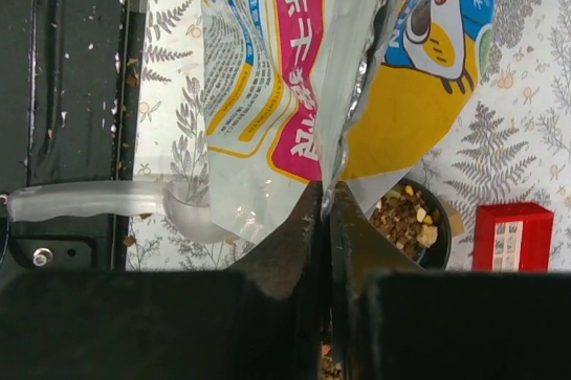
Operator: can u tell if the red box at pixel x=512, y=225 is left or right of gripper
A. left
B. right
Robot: B
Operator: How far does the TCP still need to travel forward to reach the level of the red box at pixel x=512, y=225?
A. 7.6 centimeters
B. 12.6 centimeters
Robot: B
